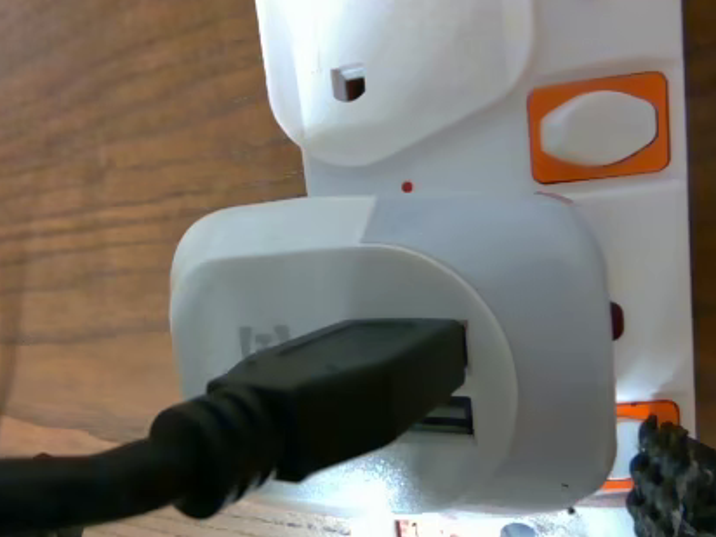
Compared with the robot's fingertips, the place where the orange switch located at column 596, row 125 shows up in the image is higher.
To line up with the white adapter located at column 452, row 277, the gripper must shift right.
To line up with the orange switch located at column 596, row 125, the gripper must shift right.
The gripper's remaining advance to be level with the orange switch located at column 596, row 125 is 2 cm.
